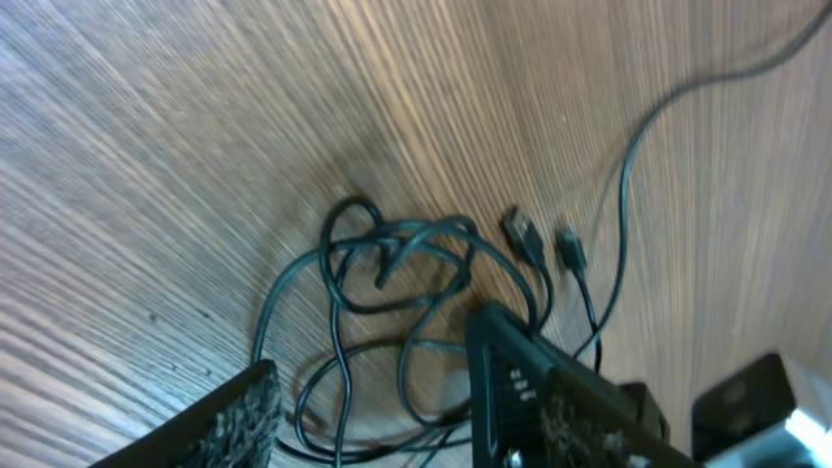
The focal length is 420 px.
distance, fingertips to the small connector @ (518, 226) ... 114 millimeters.
